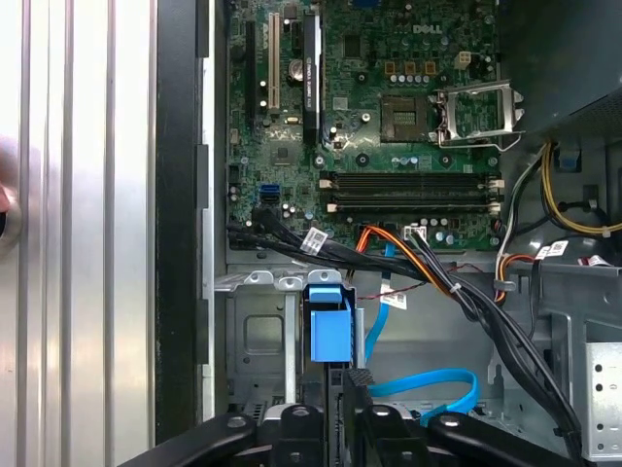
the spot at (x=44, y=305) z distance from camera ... 355 millimetres.
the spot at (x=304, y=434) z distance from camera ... 101 millimetres.
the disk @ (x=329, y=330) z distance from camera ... 200 millimetres.
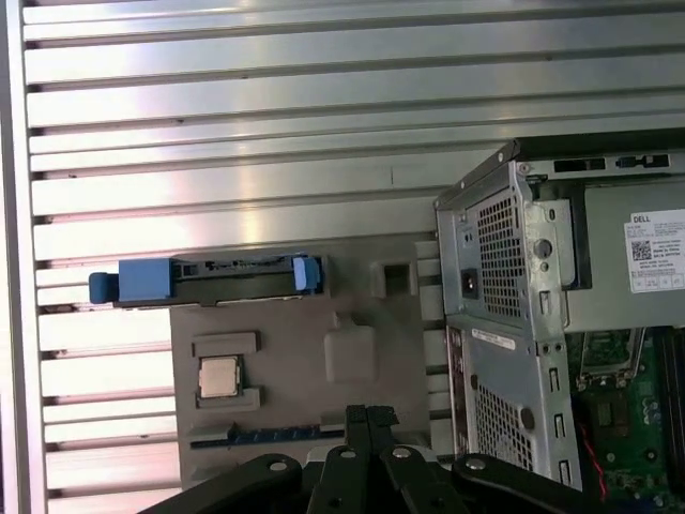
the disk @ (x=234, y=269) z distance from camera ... 223 millimetres.
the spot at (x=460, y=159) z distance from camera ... 386 millimetres.
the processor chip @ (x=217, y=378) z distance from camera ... 355 millimetres.
